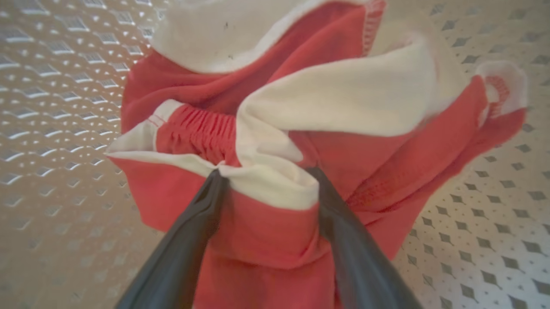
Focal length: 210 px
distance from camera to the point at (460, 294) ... 6.9 inches.
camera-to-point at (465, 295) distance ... 6.8 inches.
